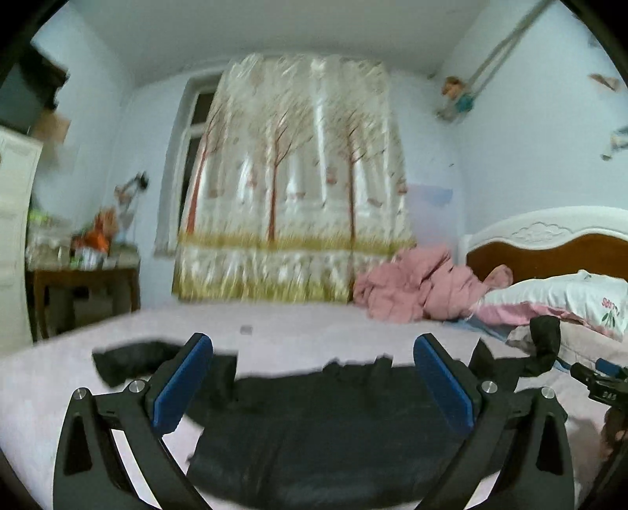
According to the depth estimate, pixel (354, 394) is 44cm from the camera.
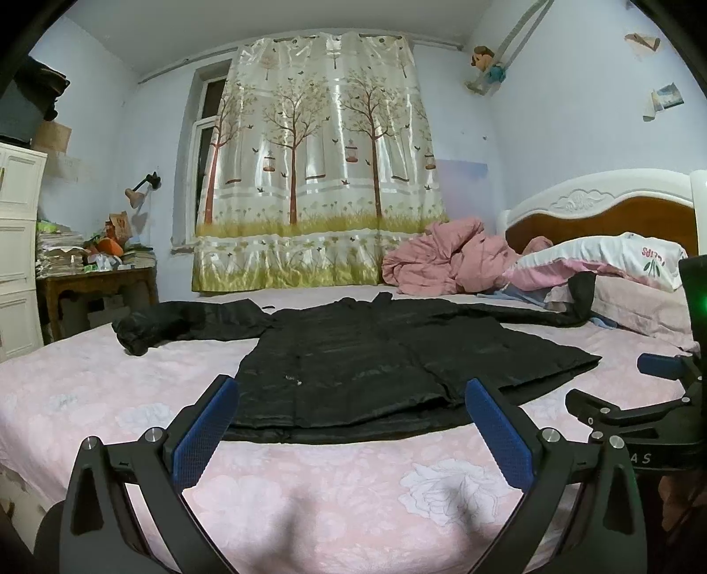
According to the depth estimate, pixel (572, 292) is 56cm from the camera.
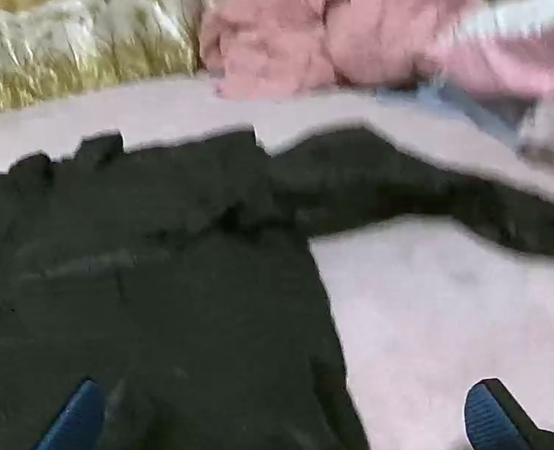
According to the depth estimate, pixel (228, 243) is 34cm from the camera.
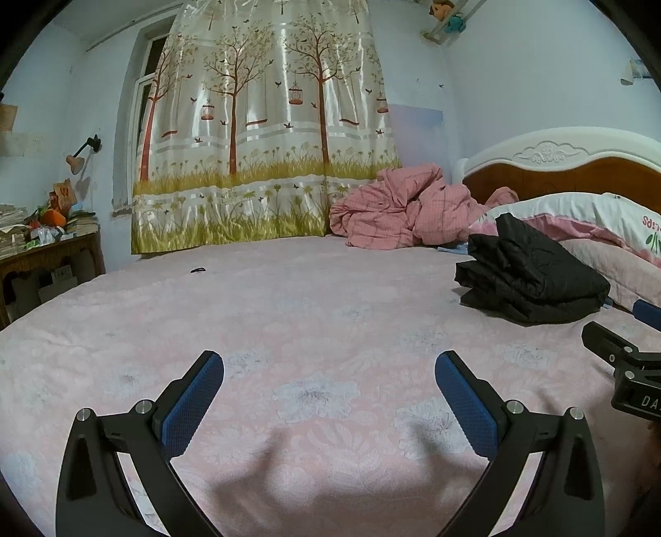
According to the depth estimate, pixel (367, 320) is 40cm from the camera.
